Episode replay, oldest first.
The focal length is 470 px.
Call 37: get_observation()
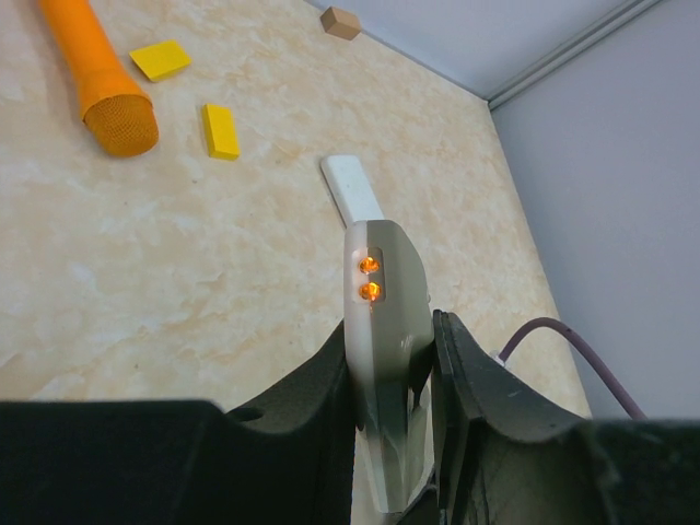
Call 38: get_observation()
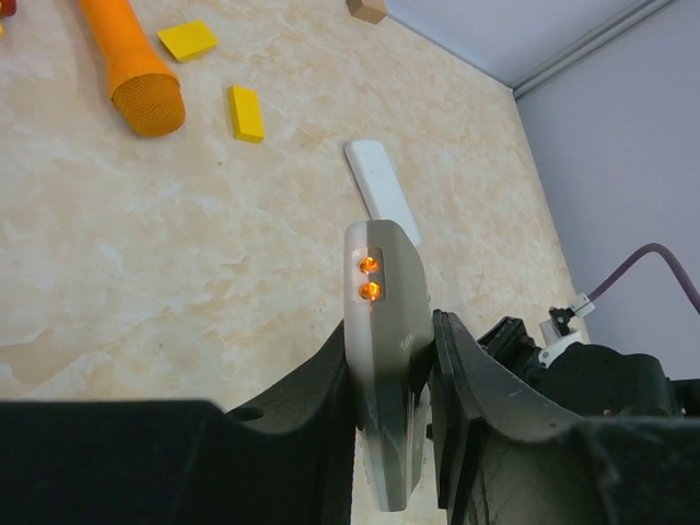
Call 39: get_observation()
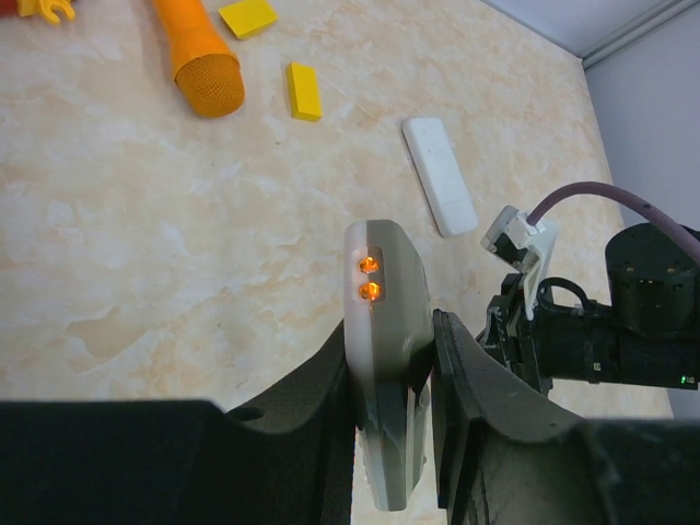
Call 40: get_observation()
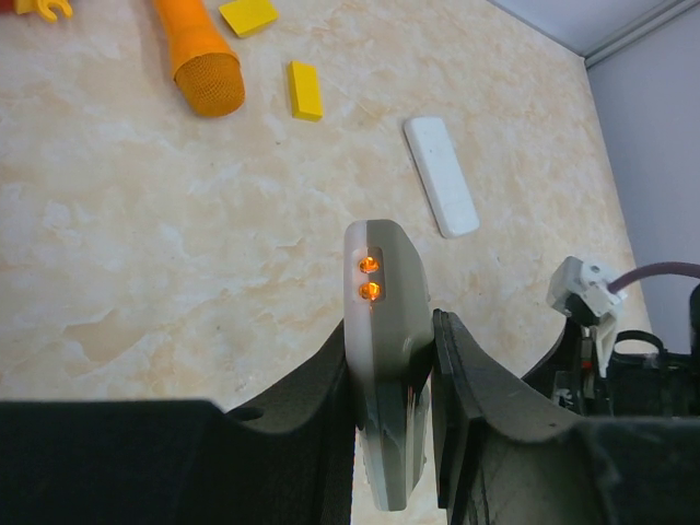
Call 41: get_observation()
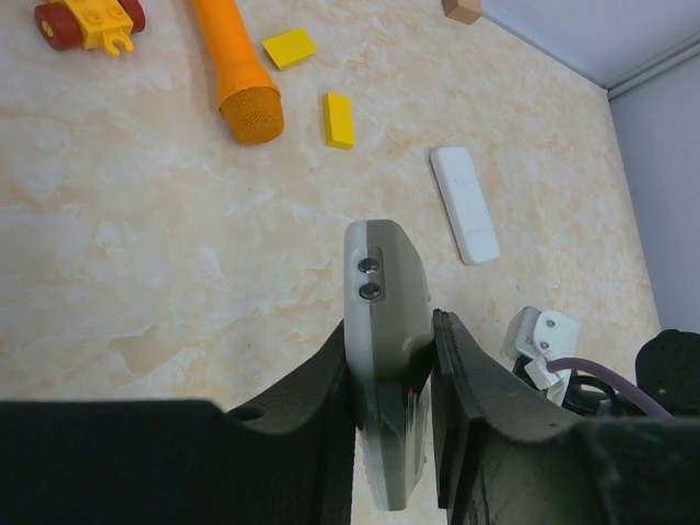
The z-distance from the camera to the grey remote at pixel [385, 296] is 0.113 metres.
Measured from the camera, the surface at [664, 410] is 0.257 metres away.
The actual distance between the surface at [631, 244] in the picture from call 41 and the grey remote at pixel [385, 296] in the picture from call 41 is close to 0.794 metres.
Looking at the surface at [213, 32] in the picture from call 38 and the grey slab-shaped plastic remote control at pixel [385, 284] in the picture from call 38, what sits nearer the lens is the grey slab-shaped plastic remote control at pixel [385, 284] in the picture from call 38.
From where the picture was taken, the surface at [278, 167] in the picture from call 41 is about 0.410 metres away.
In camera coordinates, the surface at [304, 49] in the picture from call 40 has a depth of 0.455 metres.
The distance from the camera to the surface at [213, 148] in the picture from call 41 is 0.383 metres.
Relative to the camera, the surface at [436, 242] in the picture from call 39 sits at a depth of 0.496 metres.
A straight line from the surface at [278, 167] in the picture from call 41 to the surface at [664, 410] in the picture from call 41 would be 0.333 metres long.
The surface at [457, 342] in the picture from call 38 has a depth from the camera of 0.122 metres.
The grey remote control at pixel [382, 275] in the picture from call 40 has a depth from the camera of 0.117 metres.
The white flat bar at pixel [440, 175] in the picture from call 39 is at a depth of 0.502 metres.
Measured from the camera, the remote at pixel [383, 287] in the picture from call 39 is 0.115 metres away.
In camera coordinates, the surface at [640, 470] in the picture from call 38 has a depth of 0.031 metres.
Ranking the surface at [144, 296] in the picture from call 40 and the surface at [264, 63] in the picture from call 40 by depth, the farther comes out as the surface at [264, 63] in the picture from call 40.
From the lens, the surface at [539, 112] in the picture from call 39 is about 0.698 metres away.
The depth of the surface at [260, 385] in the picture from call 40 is 0.351 metres.
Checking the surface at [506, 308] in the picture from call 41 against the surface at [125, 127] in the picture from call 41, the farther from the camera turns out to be the surface at [506, 308] in the picture from call 41.
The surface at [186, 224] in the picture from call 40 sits 0.350 metres from the camera.
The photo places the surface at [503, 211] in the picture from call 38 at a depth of 0.729 metres.
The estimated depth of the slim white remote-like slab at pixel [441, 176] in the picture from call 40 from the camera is 0.495 metres.
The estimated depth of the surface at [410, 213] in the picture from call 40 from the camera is 0.479 metres.
